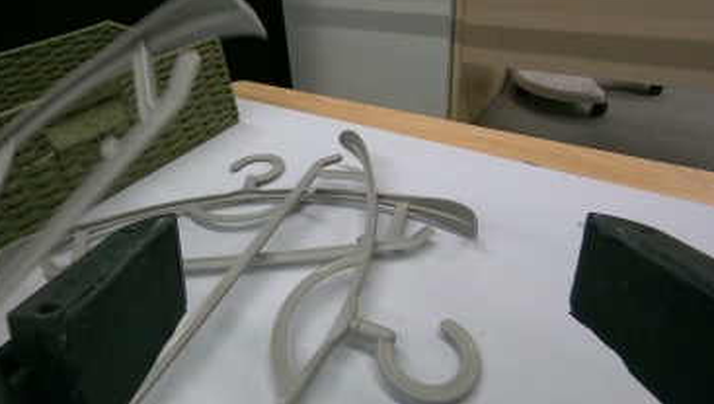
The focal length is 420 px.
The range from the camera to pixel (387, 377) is 26.1 centimetres.
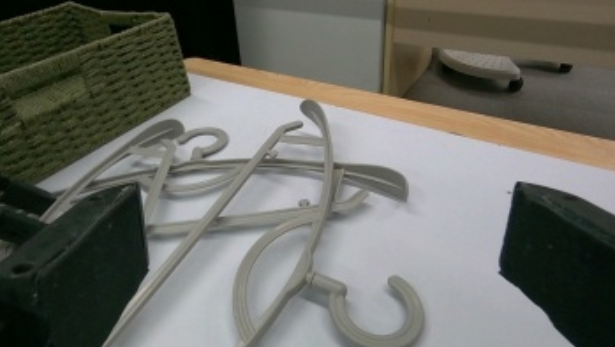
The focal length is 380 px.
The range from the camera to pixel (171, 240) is 34.0 centimetres.
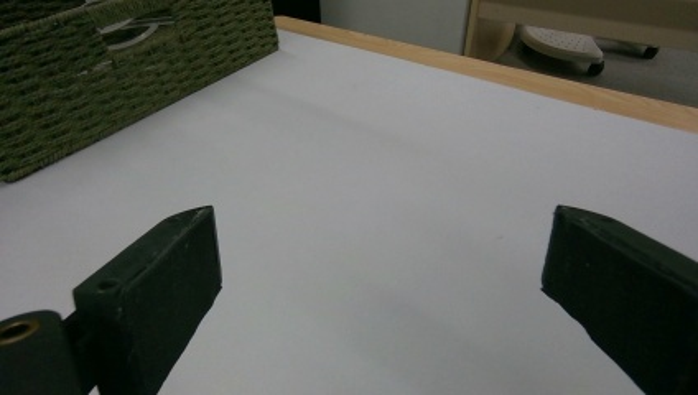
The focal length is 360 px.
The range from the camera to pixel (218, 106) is 43.3 centimetres.
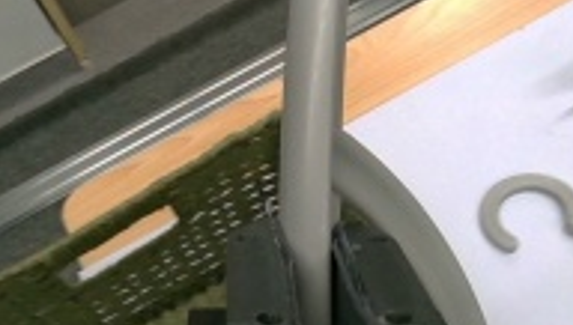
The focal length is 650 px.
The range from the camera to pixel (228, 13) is 156.2 centimetres.
